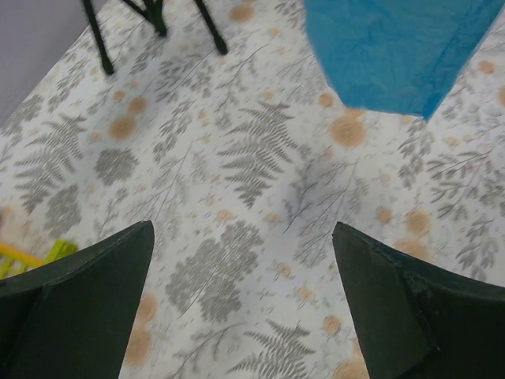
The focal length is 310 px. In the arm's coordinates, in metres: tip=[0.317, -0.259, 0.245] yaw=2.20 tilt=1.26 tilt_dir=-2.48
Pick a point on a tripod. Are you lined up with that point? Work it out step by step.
Tripod: at (153, 12)
Spot straight below the gripper: (264, 280)
Gap right in the image ≈ -0.153 m
Gap up in the image ≈ 0.374 m
Image right, in the arm's axes = (cos(yaw), sin(yaw)) = (cos(2.20), sin(2.20)) = (-0.589, 0.808)
Image up, in the arm's axes = (-sin(yaw), cos(yaw)) = (-0.808, -0.589)
Move = gap right × image right + gap up × image up = -0.153 × (-0.589, 0.808) + 0.374 × (-0.808, -0.589) = (-0.212, -0.344) m
New position = tip + move = (0.317, -0.259) + (-0.212, -0.344) = (0.105, -0.603) m
Distance to move = √((-0.212)² + (-0.344)²) = 0.404 m
Lined up (within 0.02 m)? 0.404 ≥ 0.02, so no
